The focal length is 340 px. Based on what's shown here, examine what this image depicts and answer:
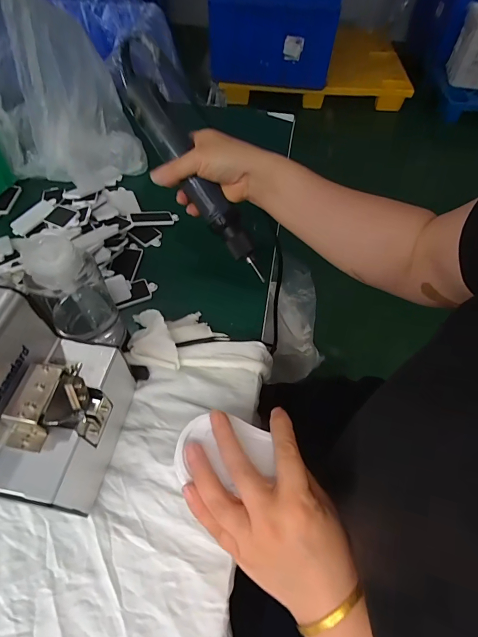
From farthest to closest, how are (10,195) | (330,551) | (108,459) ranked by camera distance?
1. (10,195)
2. (108,459)
3. (330,551)

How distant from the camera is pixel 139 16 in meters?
0.97

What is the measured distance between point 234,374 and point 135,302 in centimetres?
15.5

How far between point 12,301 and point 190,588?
258 mm

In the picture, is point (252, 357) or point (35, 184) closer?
point (252, 357)

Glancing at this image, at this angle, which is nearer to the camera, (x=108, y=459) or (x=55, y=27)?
(x=108, y=459)

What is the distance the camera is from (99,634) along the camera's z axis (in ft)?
0.83

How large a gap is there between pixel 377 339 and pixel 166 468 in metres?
1.01

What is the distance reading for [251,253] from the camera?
41.8cm

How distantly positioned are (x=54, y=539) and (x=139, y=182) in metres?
0.50

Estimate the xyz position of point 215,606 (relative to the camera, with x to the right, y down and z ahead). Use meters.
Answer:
(-0.018, 0.220, 0.264)

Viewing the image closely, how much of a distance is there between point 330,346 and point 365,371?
14.5cm

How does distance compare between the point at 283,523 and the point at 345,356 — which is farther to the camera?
the point at 345,356

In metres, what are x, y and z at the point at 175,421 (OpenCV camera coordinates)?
(-0.063, 0.102, 0.342)

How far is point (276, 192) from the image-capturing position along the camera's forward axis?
0.38m

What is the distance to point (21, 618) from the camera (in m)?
0.26

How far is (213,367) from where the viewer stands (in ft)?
1.23

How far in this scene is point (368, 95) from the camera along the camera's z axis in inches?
74.01

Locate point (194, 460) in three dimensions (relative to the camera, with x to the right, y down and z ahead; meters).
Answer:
(-0.034, 0.109, 0.264)

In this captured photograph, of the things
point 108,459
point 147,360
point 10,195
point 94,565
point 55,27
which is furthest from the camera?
point 10,195

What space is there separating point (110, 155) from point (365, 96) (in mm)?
1876

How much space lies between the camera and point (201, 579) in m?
0.27

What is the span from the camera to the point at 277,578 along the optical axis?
0.807 feet
